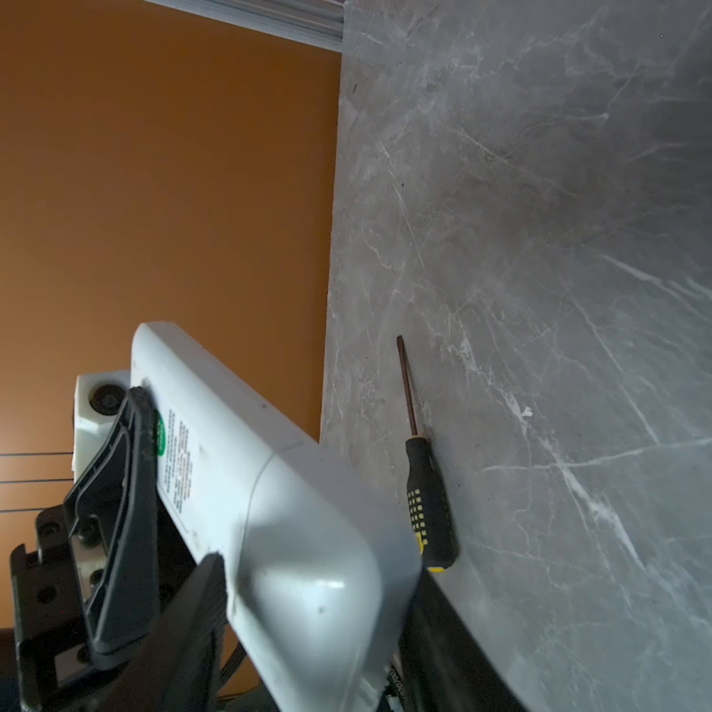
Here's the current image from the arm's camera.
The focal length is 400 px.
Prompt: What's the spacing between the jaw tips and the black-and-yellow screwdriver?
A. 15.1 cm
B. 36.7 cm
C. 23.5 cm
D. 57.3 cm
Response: C

